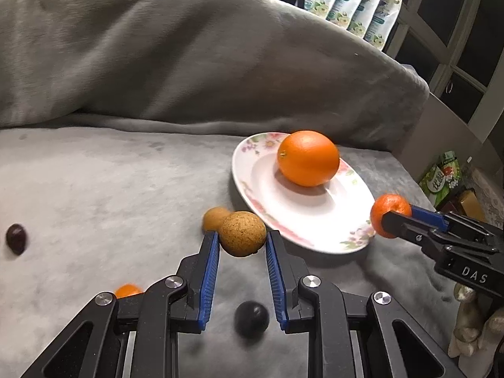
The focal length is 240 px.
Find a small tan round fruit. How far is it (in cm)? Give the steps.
Location: (242, 230)
Edges: (219, 234), (265, 234)
Size in pixels = 265 − 219 = 46 px
Physical size ≈ 2.3 cm
Distance from the camera = focal length × physical size / size in pixels = 240 × 2.3 / 46 = 12.0 cm
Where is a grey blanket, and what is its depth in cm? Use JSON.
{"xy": [186, 48], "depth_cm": 23.9}
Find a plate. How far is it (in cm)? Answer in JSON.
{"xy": [326, 218], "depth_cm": 24.9}
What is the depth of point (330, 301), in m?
0.067
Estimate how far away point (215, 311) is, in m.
0.150
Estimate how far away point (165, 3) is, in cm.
18.7
